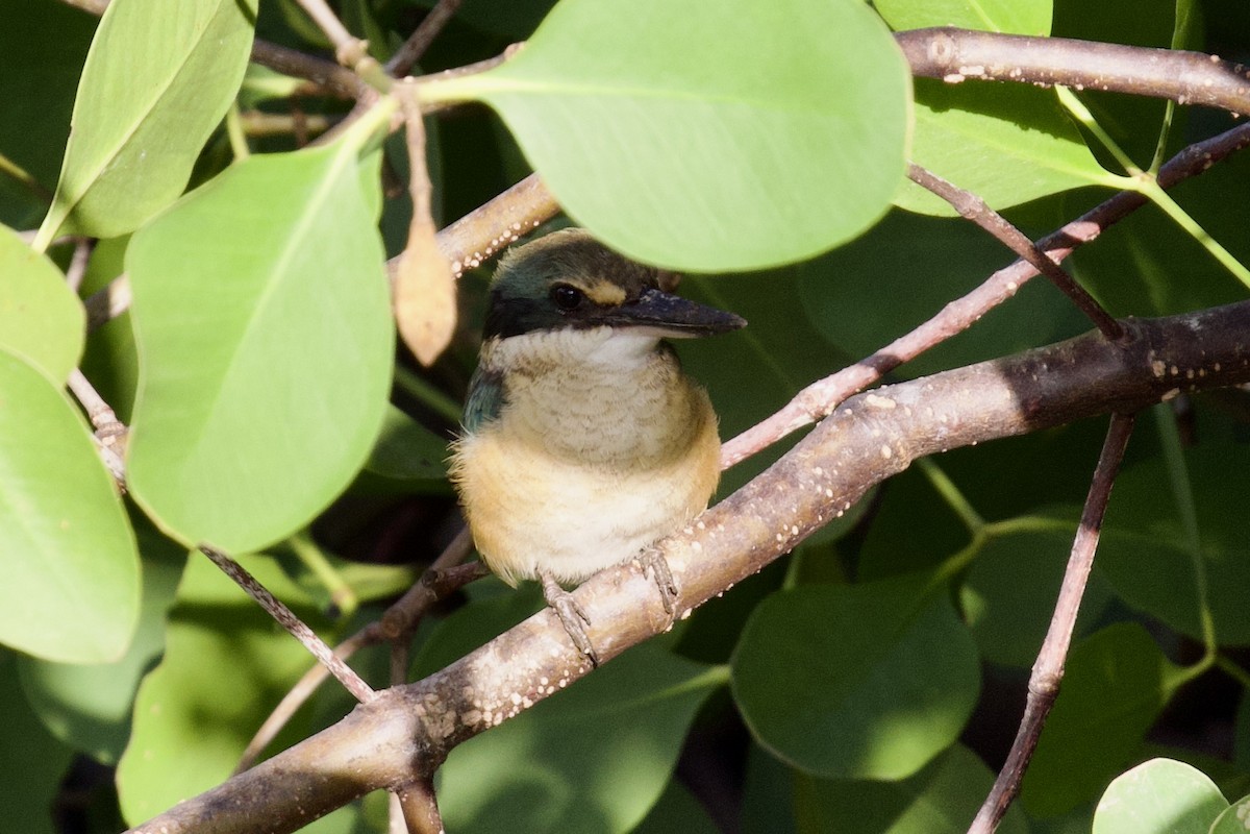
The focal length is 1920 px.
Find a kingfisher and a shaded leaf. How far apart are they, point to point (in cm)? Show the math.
Kingfisher: at (585, 420), depth ~ 57.0 cm
Shaded leaf: at (921, 289), depth ~ 53.9 cm
Gap in the image plane ~ 10.2 cm
Depth gap = 57.0 - 53.9 = 3.1 cm
Distance = sqrt(gap in the image plane**2 + depth gap**2) = sqrt(10.2**2 + 3.1**2) = 10.7 cm
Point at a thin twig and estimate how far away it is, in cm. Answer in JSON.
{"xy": [368, 638], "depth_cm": 53.9}
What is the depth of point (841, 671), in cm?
52.7
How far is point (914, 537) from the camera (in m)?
0.587
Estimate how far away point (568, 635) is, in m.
0.446
